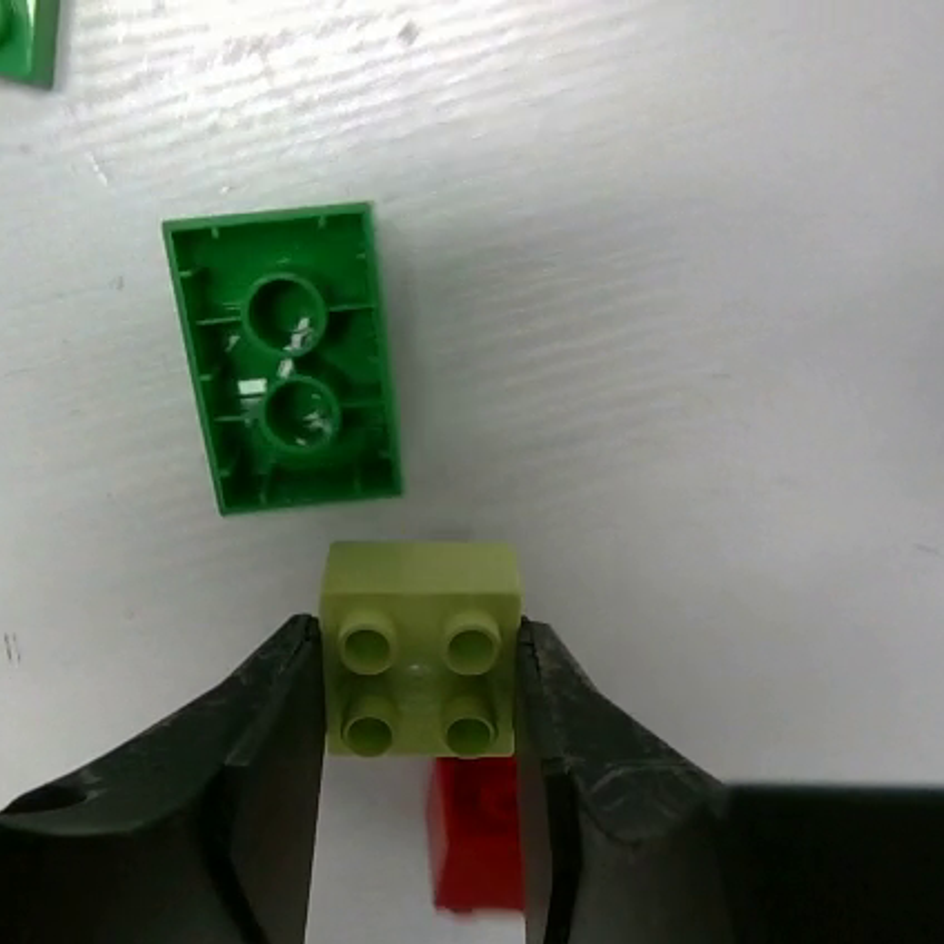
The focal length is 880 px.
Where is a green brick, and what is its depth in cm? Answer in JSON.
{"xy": [277, 288], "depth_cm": 13.9}
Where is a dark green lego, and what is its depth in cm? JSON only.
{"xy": [5, 38], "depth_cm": 13.1}
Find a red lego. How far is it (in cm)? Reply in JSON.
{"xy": [475, 840], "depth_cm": 17.2}
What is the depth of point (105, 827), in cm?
6.1
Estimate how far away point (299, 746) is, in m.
0.110
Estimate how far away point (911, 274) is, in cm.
16.6
